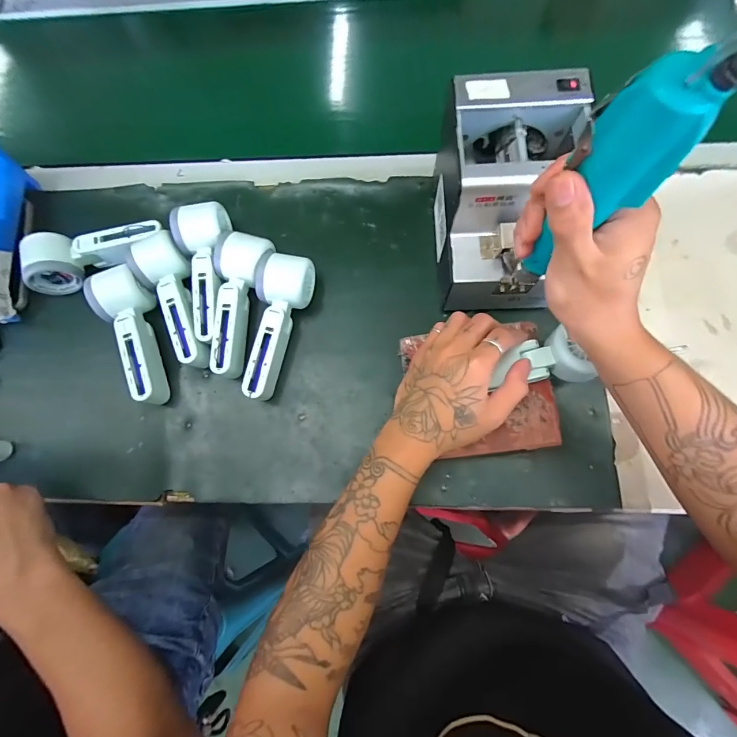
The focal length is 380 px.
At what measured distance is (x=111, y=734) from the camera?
337 mm

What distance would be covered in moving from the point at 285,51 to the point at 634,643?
245.5 cm

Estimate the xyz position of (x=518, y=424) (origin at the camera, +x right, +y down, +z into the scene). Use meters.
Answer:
(0.150, 0.056, 0.379)

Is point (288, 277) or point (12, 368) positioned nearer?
point (288, 277)

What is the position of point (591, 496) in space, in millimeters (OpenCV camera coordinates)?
(233, 134, 397)

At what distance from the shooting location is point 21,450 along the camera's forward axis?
0.445m

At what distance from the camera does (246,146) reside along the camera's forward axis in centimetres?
164.7

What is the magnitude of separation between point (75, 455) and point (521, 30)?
6.678ft

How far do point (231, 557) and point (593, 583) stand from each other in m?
0.945

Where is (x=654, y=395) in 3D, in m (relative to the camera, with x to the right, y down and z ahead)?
(0.212, 0.020, 0.280)

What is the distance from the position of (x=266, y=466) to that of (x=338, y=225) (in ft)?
1.022

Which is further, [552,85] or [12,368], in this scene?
[12,368]

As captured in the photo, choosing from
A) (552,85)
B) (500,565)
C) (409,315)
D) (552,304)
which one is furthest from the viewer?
(500,565)

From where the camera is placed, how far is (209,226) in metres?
0.435

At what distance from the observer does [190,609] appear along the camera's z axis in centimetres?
56.4

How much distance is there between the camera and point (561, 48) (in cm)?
150.1

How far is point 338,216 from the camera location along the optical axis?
0.493 meters

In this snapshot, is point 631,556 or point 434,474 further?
point 631,556

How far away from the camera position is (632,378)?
0.284 m

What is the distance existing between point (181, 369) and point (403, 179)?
0.368 m

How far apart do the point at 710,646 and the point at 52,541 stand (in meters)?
1.211

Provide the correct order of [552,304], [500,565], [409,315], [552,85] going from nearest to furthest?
[552,304] → [552,85] → [409,315] → [500,565]

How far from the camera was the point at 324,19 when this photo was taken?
1.737 m
